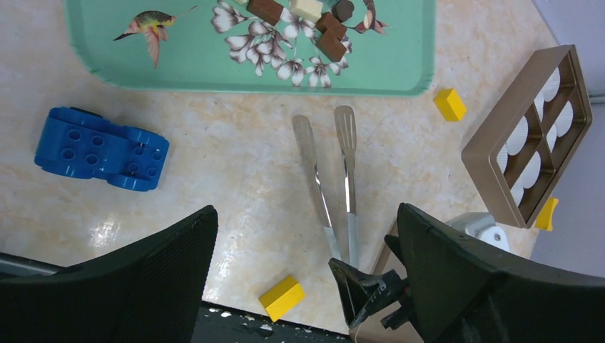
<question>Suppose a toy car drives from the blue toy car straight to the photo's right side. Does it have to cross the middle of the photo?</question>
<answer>yes</answer>
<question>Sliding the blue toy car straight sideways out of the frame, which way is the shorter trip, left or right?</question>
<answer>left</answer>
